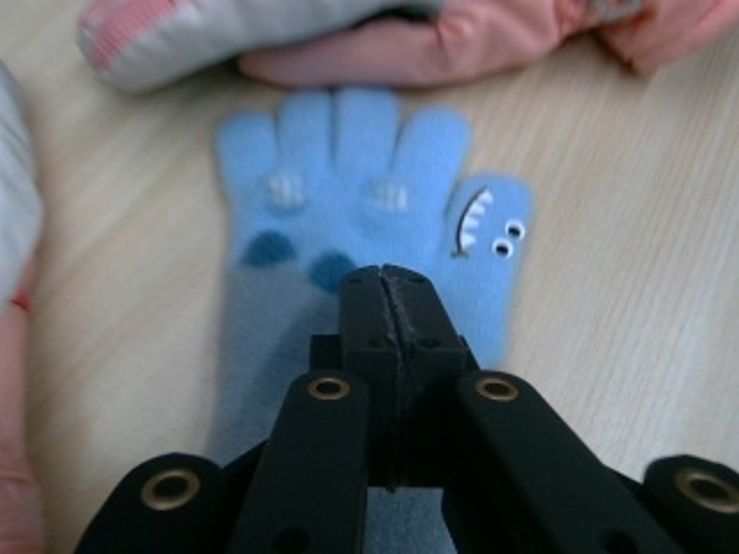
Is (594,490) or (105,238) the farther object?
(105,238)

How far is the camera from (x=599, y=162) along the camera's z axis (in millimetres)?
157

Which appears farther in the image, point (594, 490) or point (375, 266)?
point (375, 266)

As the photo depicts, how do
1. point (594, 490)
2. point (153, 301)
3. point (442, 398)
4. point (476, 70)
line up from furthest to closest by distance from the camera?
point (476, 70) > point (153, 301) > point (442, 398) > point (594, 490)

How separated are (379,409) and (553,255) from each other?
0.086 metres

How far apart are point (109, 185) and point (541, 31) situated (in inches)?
5.33

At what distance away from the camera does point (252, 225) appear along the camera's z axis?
132mm

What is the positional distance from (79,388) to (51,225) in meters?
0.050

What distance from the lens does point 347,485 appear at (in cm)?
5.3

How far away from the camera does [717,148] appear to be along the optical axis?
0.161 metres

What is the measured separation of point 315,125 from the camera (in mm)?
148

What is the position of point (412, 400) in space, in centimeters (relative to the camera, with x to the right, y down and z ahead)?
(0.6, 1.9, 7.7)

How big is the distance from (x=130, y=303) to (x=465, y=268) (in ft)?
0.286

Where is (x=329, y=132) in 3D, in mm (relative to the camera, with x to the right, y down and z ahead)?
(-12, -42, 147)

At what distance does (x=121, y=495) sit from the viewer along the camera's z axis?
53mm

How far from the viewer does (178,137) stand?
15.3 centimetres

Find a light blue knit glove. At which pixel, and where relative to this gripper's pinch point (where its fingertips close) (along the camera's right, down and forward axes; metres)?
(368,197), offset (-0.003, -0.029, 0.020)

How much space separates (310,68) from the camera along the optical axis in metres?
0.147
